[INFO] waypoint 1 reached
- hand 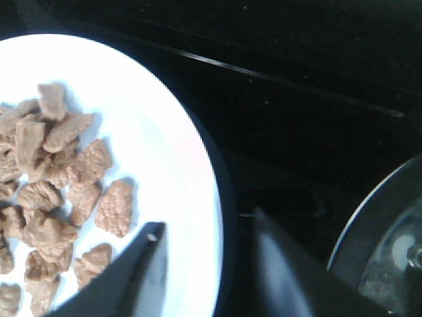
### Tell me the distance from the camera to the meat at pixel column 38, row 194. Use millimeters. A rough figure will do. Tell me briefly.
Estimated at 177 millimeters.

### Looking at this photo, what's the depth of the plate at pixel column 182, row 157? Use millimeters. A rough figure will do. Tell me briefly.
I'd say 142 millimeters.

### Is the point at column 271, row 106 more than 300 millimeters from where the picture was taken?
no

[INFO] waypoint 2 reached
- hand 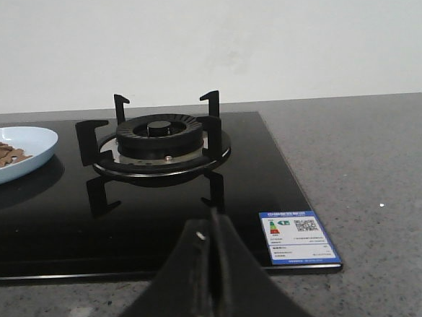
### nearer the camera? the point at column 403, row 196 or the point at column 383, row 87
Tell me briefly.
It's the point at column 403, row 196.

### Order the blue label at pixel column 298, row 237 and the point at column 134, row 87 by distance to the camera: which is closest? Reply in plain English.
The blue label at pixel column 298, row 237, by the look of it.

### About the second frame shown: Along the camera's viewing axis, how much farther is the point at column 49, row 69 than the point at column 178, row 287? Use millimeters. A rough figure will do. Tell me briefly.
Roughly 610 millimeters.

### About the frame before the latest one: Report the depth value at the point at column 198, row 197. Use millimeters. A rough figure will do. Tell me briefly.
About 140 millimeters.

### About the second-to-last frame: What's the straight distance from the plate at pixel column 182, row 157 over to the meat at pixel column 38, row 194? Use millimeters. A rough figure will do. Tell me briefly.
The distance is about 84 millimeters.

